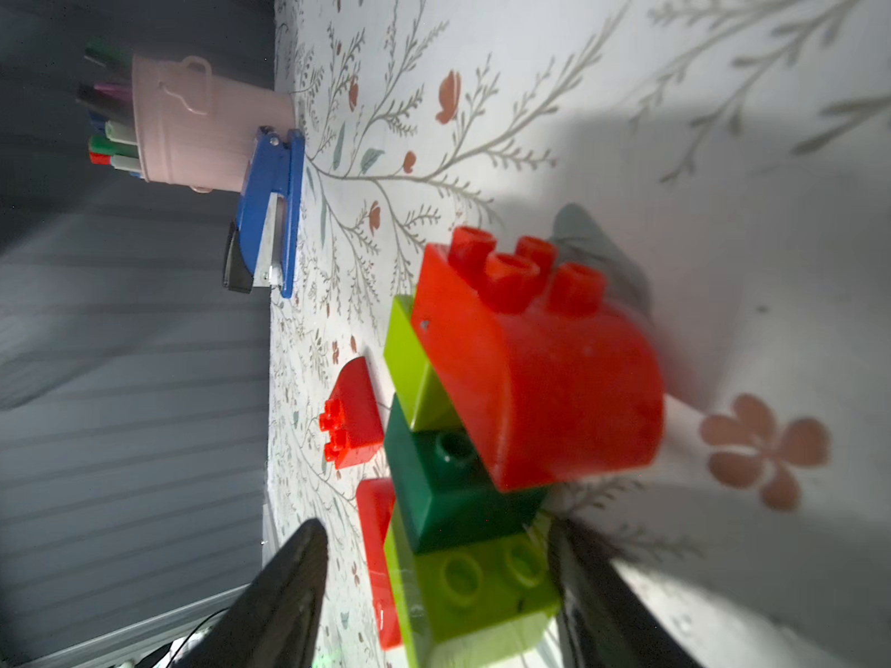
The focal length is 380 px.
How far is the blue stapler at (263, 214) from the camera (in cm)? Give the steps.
Actual size ~ 13.3 cm
Edges: (257, 284), (272, 129)
Size in the image = sqrt((272 - 257)**2 + (284 - 129)**2) = 156 px
Depth = focal length * actual size / size in the image = 380 * 13.3 / 156 = 32.4 cm
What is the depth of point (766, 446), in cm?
5.9
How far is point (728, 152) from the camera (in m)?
0.062
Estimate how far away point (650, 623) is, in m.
0.062
